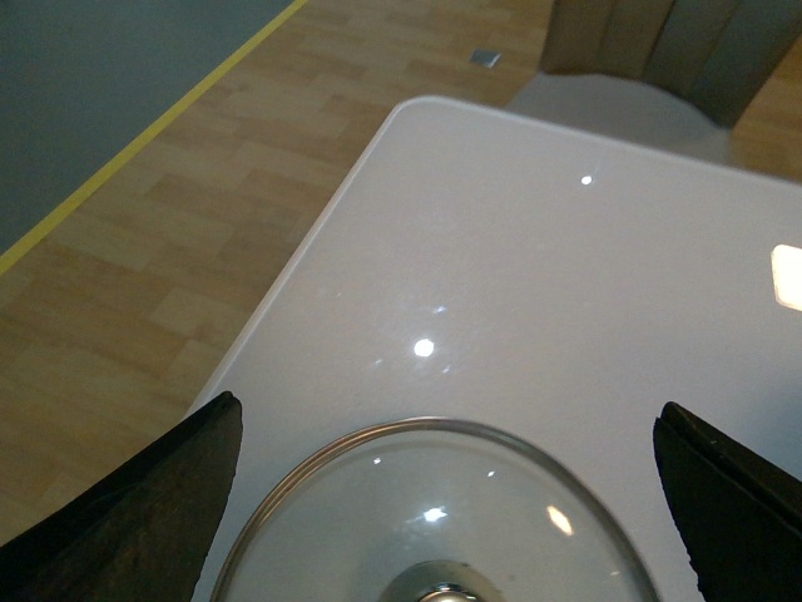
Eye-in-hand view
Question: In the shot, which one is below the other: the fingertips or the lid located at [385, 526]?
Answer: In the shot, the lid located at [385, 526] is below the fingertips.

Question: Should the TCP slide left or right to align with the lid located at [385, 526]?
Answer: Going by the photo, left.

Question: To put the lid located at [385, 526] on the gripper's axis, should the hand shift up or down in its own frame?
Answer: Move down.

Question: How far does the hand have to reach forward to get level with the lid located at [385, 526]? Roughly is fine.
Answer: Something like 0.11 m.

